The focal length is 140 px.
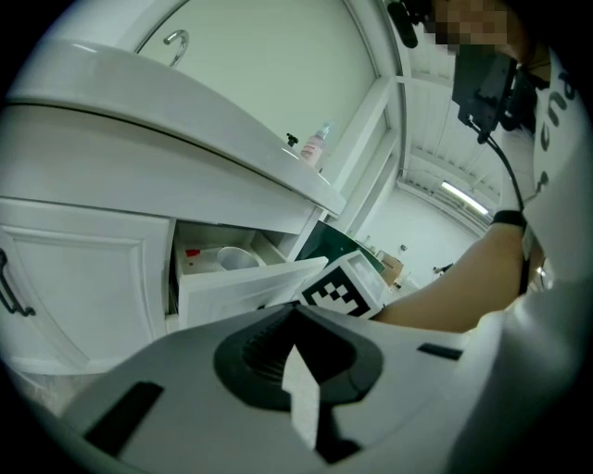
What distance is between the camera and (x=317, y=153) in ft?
1.058

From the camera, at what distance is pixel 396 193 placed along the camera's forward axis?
3.131m

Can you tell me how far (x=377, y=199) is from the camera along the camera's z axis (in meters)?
2.473

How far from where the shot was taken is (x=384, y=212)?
327.8 cm

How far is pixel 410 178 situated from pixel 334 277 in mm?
4328

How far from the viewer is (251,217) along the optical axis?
9.24 inches

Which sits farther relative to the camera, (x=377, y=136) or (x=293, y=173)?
(x=377, y=136)

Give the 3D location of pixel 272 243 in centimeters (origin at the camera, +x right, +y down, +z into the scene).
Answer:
(-6.9, 1.7, 41.8)

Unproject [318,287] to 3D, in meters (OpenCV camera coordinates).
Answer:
(0.022, 0.049, 0.133)

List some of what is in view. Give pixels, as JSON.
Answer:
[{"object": "open drawer", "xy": [242, 283]}, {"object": "bowl", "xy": [235, 258]}]

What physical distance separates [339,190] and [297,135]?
2.233 feet

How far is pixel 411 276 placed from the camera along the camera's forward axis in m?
2.948

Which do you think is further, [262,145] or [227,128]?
[262,145]

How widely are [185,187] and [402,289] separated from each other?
421.1cm

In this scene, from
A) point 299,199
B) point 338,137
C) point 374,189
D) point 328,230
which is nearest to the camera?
point 299,199

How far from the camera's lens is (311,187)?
0.240 m

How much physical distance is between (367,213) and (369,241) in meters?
0.574

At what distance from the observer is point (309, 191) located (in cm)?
24.2
